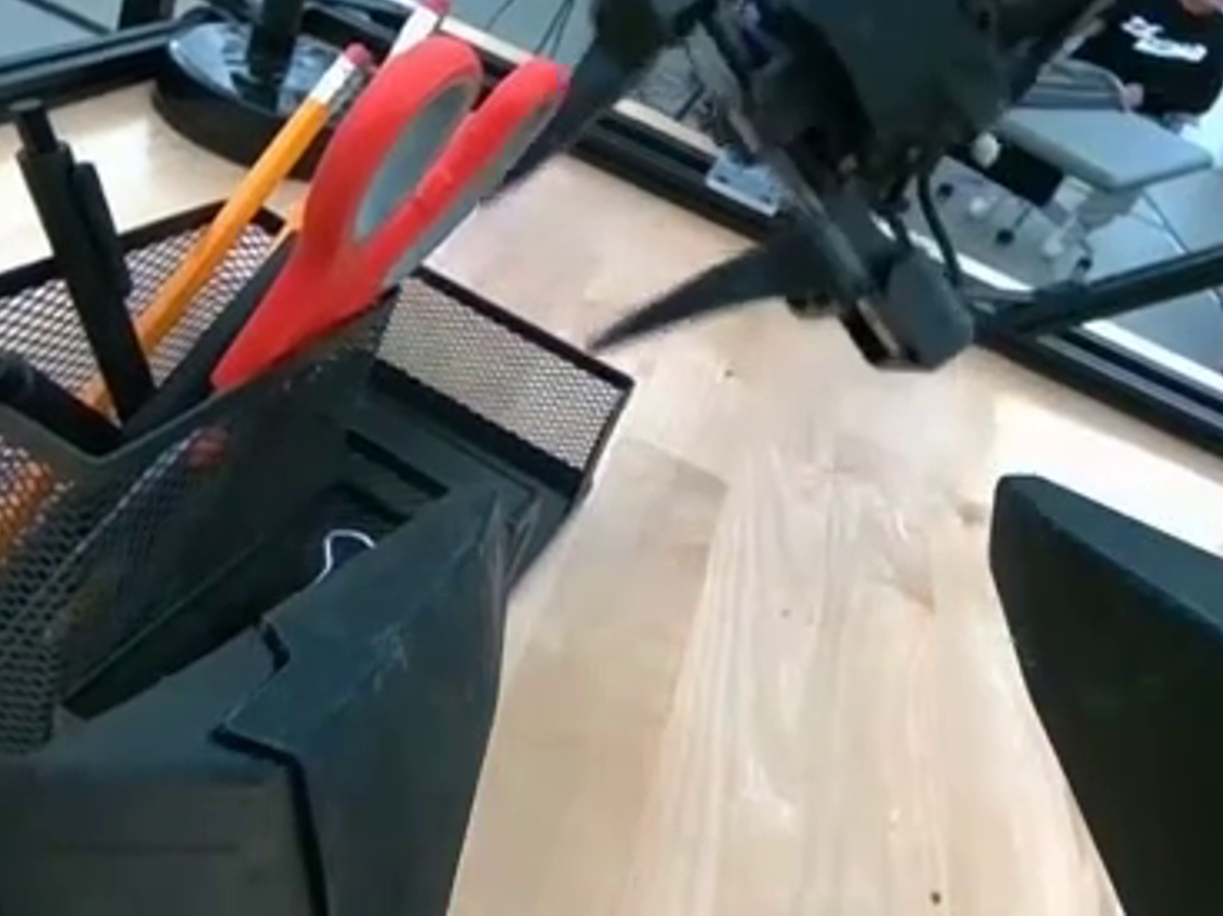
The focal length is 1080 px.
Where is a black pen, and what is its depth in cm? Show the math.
Pixel: (61, 181)
Edges: (32, 102), (145, 397)
Size in pixels = √((145 − 32)² + (397 − 102)²) = 316 px
Physical size ≈ 6.7 cm
Distance = focal length × physical size / size in pixels = 1080 × 6.7 / 316 = 22.9 cm
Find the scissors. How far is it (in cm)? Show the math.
Pixel: (424, 148)
Edges: (244, 381), (482, 68)
Size in pixels = √((482 − 244)² + (381 − 68)²) = 393 px
Physical size ≈ 8.3 cm
Distance = focal length × physical size / size in pixels = 1080 × 8.3 / 393 = 22.8 cm
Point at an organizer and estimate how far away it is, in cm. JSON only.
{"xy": [71, 567], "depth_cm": 20.6}
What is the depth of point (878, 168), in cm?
31.2
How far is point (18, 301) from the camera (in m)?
0.216
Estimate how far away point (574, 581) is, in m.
0.353
